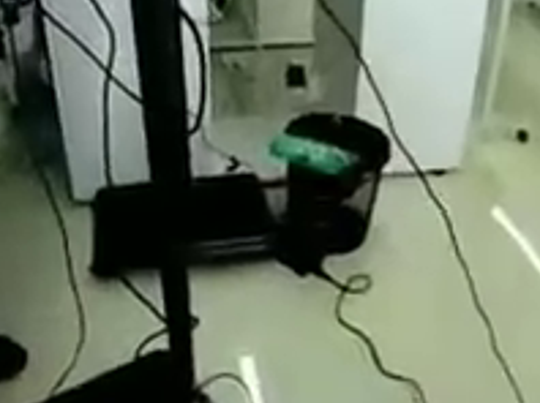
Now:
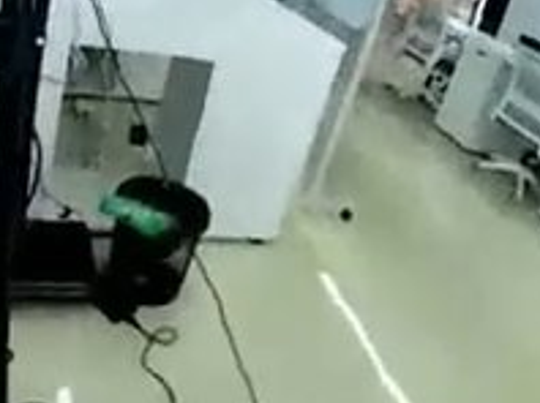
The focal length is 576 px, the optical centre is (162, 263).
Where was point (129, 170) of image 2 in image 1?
[294, 111]
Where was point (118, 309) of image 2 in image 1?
[304, 260]
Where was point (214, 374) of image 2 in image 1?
[415, 321]
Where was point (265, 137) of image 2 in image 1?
[431, 57]
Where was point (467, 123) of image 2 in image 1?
out of view
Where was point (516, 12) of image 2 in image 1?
out of view
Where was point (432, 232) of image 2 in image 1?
out of view
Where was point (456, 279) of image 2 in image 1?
out of view
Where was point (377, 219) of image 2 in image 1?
out of view
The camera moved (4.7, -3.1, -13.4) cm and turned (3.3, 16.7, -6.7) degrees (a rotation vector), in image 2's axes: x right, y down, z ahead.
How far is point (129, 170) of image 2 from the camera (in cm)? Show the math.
Match in image 1: (294, 111)
Lens distortion: too large to triangulate
Depth ≈ 209.7 cm
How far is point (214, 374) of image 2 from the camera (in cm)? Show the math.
Match in image 1: (415, 321)
Lens distortion: too large to triangulate
Depth ≈ 144.8 cm
